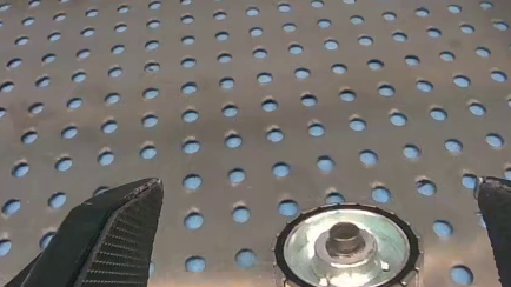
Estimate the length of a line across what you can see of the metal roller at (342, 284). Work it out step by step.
Actual size ≈ 4.1 cm
Opposite edges: (278, 284), (420, 284)
Size in pixels = 420 - 278 = 142 px
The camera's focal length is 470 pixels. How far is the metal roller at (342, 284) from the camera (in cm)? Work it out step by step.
Depth = focal length * actual size / size in pixels = 470 * 4.1 / 142 = 13.6 cm
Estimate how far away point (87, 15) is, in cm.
25.5
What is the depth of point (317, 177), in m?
0.181
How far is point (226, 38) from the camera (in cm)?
23.7
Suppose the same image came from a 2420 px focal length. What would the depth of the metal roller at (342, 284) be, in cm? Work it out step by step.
Depth = focal length * actual size / size in pixels = 2420 * 4.1 / 142 = 69.9 cm
